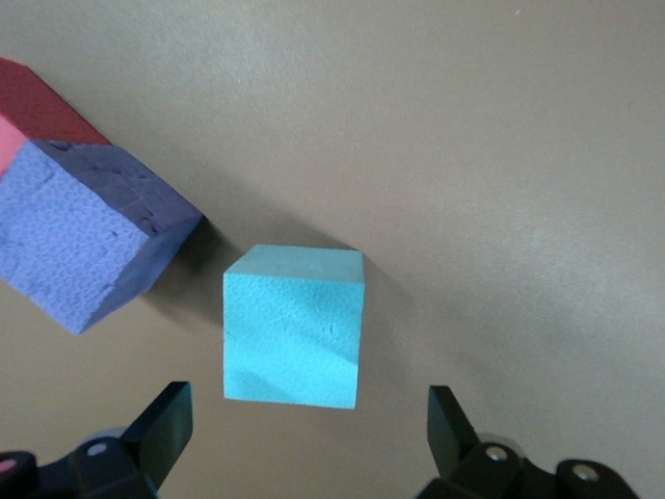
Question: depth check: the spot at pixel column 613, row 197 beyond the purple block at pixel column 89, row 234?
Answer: yes

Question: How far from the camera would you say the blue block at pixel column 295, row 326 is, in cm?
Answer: The camera is 17.1 cm from the blue block at pixel column 295, row 326.

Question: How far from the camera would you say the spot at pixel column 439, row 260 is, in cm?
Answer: Around 22.5 cm.

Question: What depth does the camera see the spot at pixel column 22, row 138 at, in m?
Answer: Roughly 0.160 m from the viewpoint.

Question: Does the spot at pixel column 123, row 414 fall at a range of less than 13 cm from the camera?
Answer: no

